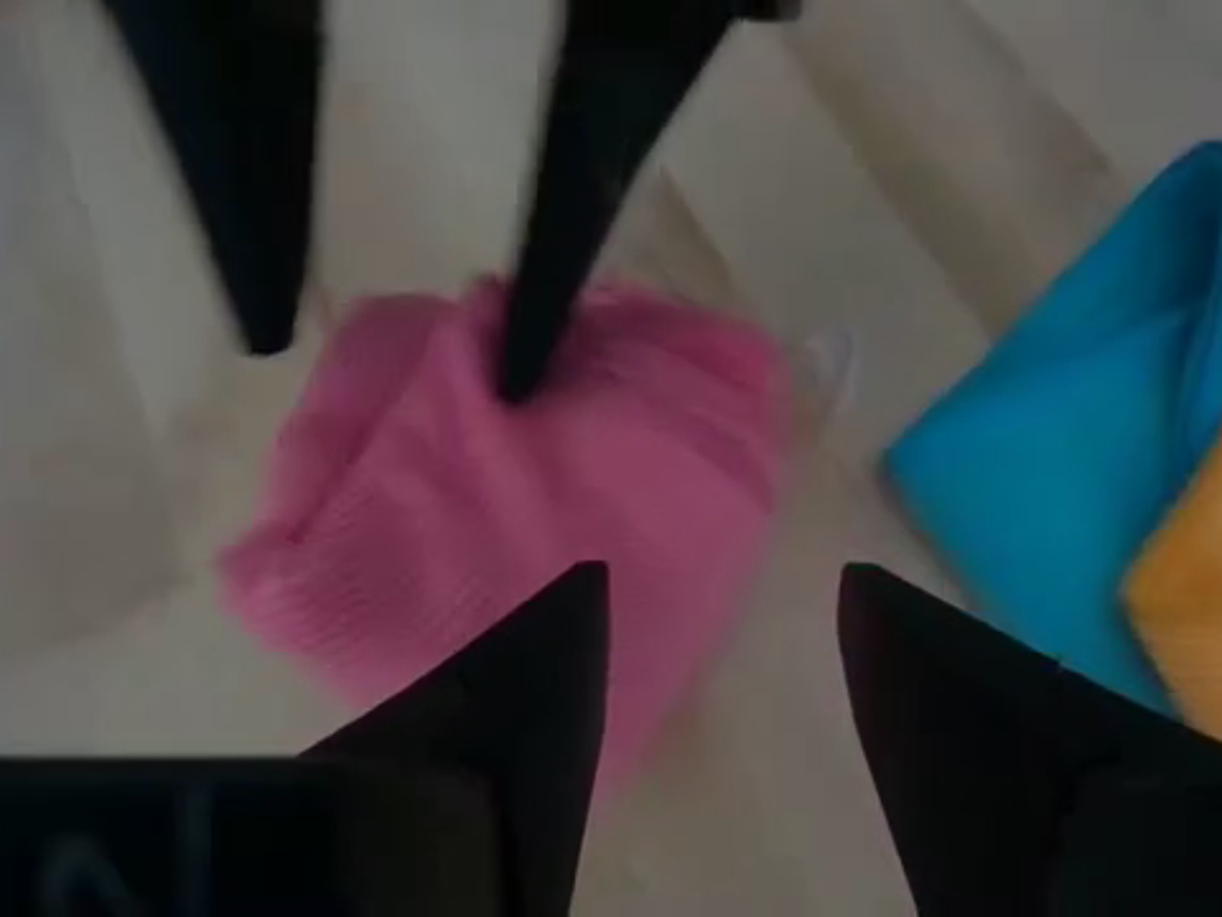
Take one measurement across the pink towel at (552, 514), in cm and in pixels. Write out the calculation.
Actual span ≈ 8.0 cm
Opposite edges: (289, 422), (743, 581)
Apparent span = √((743 - 289)² + (581 - 422)²) = 481 px
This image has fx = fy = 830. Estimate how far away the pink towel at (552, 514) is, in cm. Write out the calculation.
Depth = focal length · actual span / apparent span = 830 · 8.0 / 481 = 13.8 cm
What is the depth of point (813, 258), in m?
0.193
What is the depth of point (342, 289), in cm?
20.0
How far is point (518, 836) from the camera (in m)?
0.062
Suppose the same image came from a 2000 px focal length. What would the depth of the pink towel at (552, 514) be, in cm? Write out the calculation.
Depth = focal length · actual span / apparent span = 2000 · 8.0 / 481 = 33.3 cm
